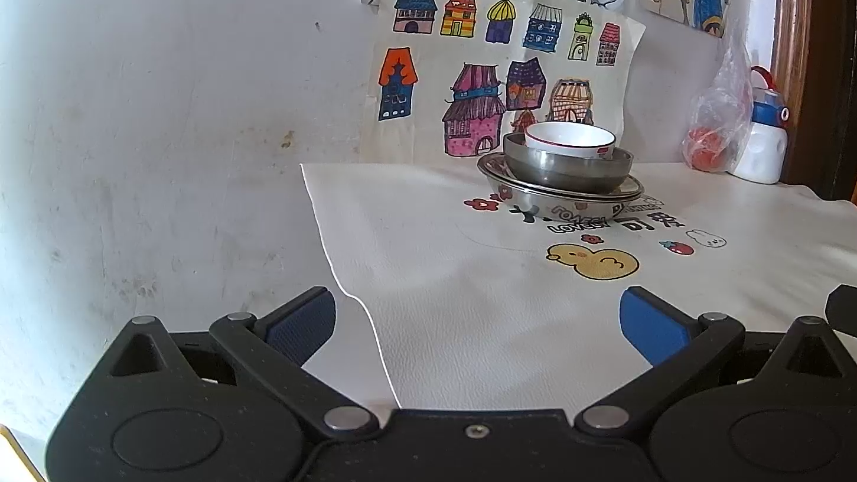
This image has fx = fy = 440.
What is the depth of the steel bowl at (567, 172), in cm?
40.8
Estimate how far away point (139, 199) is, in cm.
37.0
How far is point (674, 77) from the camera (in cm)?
65.7
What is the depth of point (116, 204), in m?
0.358
